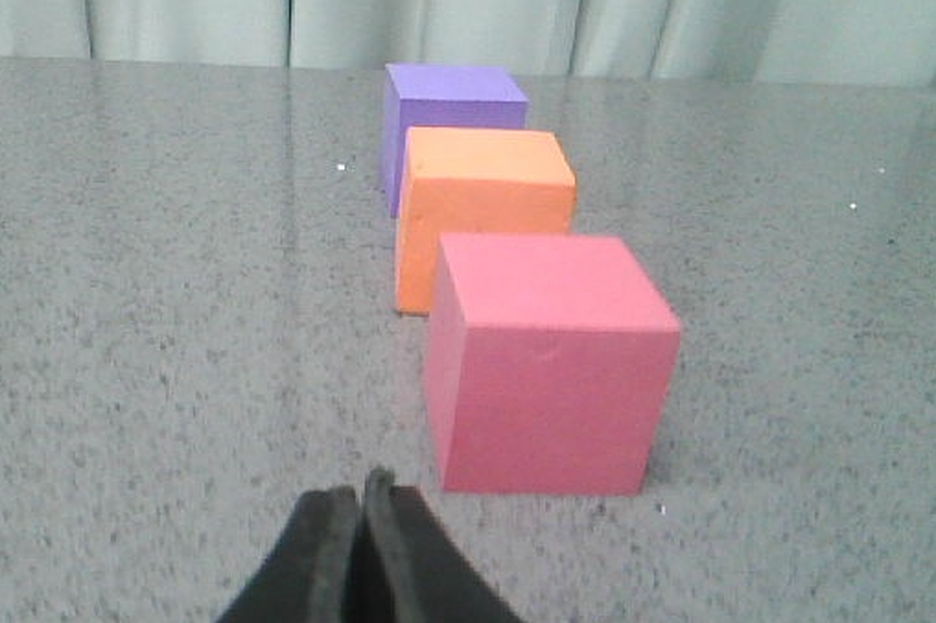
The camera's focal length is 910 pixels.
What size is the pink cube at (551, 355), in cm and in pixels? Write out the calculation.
True size ≈ 7.9 cm
Edge pixels: (547, 493), (555, 237)
Apparent size = √((555 − 547)² + (493 − 237)²) = 256 px
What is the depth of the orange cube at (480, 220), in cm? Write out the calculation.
True size ≈ 6.2 cm
Edge pixels: (398, 220), (568, 220)
Apparent size = 568 − 398 = 170 px
Depth = focal length × true size ÷ apparent size = 910 × 6.2 ÷ 170 = 33.2 cm
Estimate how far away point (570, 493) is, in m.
0.276
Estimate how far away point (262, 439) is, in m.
0.292
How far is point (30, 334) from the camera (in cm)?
33.9
